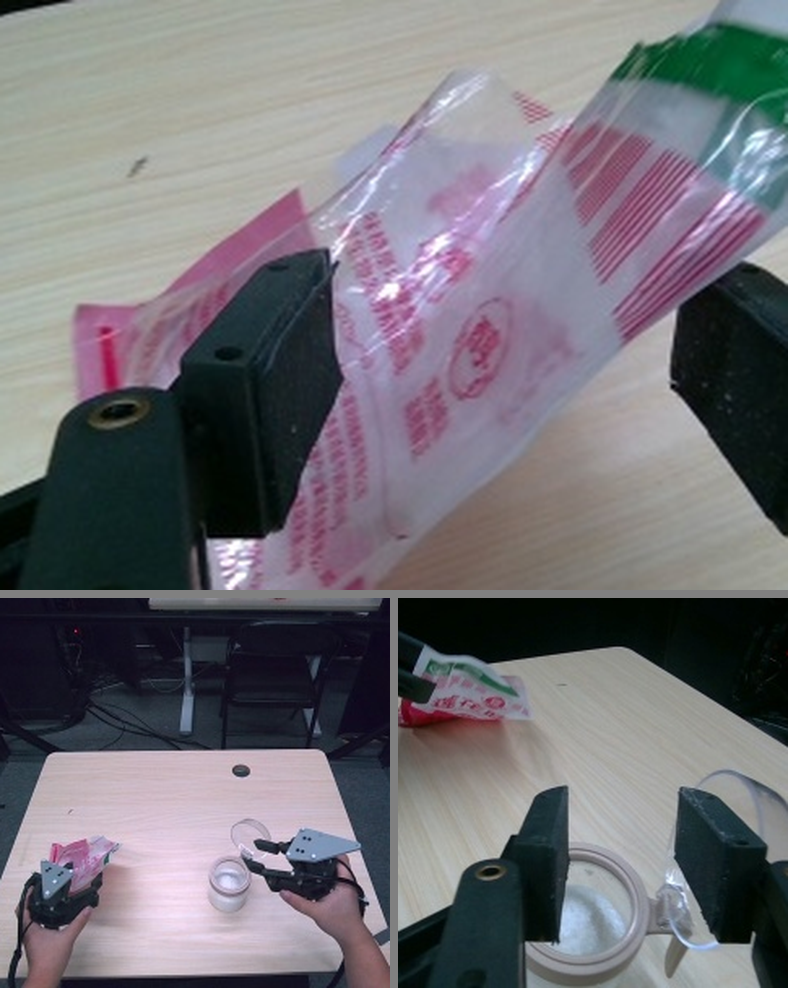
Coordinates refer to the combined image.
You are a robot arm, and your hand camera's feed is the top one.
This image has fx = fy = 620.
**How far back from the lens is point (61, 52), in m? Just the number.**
0.408

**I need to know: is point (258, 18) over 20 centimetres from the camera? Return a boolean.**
True

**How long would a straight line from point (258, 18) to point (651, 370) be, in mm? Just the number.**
332

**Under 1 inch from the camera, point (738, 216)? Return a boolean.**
False

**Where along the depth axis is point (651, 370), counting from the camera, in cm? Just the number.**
20.0

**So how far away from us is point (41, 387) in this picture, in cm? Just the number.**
23.8

